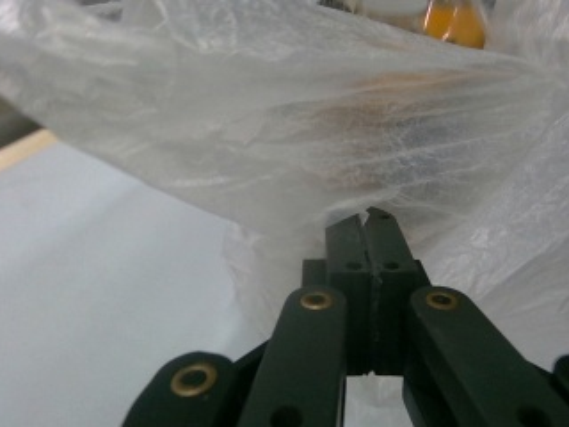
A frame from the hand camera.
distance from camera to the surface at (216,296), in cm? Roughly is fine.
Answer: 25 centimetres or so.
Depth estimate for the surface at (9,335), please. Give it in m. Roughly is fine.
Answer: About 0.24 metres from the camera.
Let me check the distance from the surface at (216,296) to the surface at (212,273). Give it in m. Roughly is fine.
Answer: It's about 0.02 metres.
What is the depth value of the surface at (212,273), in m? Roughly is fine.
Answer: The depth is 0.26 metres.
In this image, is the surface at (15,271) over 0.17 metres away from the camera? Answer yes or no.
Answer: yes
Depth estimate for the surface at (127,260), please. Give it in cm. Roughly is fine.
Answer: Around 27 centimetres.
